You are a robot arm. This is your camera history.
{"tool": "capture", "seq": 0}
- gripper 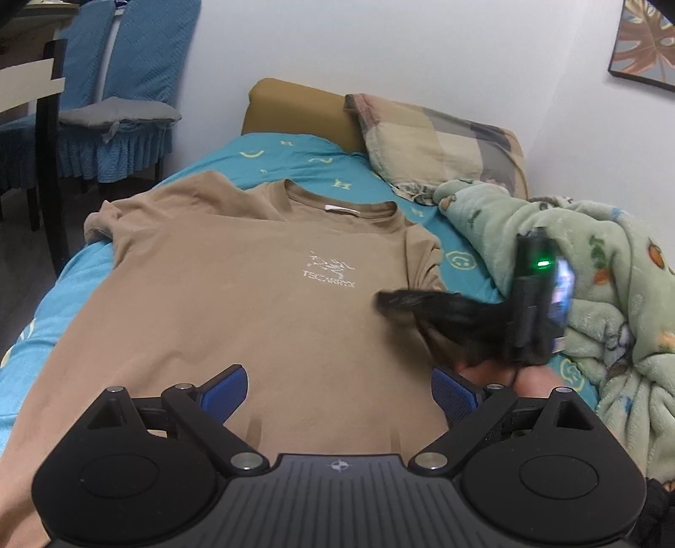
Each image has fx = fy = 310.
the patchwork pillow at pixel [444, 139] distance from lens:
0.846 metres
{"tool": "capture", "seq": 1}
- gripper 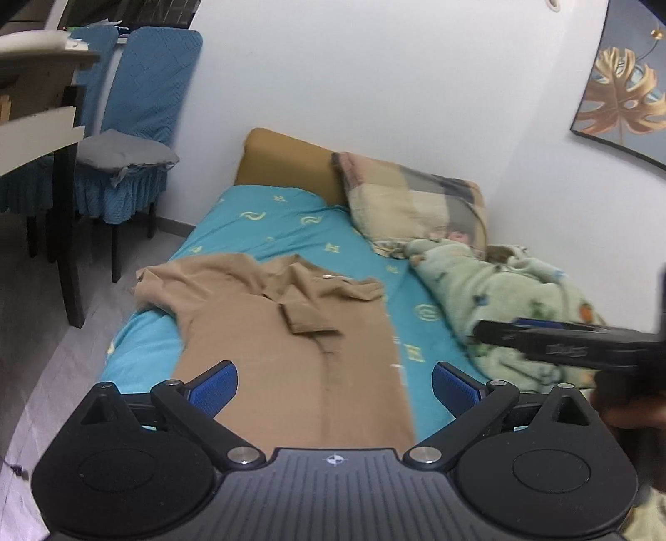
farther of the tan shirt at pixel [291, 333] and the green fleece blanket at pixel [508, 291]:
the green fleece blanket
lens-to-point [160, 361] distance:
0.345 metres
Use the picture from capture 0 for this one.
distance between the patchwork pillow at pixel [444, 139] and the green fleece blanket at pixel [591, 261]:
0.626 metres
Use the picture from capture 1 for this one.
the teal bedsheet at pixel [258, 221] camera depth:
0.760 metres
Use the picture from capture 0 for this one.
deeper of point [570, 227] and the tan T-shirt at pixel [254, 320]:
point [570, 227]
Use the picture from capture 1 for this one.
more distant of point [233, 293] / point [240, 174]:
point [240, 174]
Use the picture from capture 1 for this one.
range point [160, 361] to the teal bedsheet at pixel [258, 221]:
0.492 metres
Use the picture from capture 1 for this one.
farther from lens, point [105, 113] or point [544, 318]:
point [105, 113]
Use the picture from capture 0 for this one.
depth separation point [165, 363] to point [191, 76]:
0.664 metres
